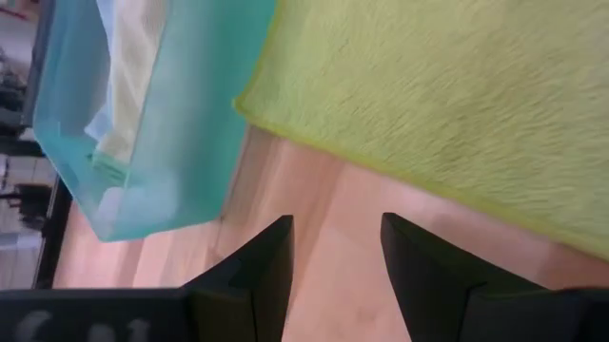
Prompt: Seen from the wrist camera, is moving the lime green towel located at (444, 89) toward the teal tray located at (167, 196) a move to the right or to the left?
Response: left

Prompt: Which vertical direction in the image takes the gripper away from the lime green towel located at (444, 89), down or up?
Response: down

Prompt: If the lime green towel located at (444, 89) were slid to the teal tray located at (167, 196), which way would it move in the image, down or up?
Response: down

